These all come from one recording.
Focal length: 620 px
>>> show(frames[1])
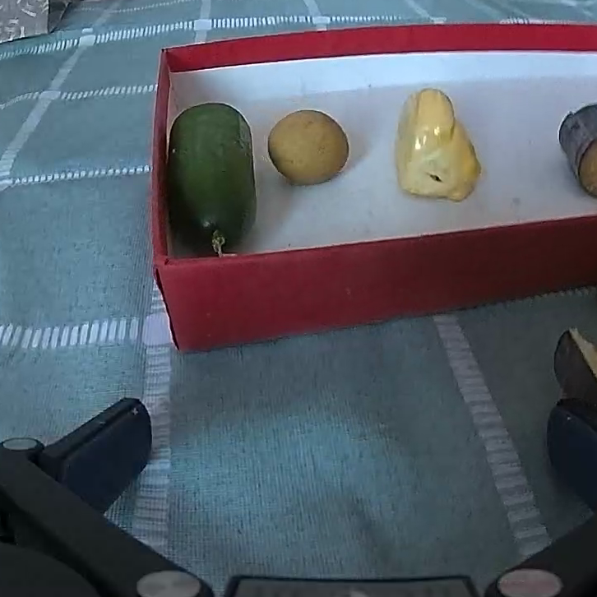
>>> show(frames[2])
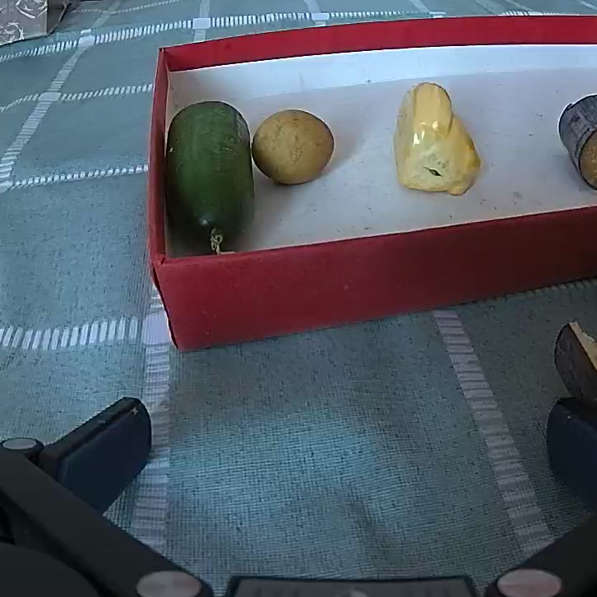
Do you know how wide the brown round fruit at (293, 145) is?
0.031 m.
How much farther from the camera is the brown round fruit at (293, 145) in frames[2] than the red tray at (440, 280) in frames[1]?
0.050 m.
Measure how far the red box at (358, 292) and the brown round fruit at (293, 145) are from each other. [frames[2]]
0.080 m.
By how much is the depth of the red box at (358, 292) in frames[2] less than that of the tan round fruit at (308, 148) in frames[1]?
0.057 m.
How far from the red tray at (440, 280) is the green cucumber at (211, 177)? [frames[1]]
0.082 m.
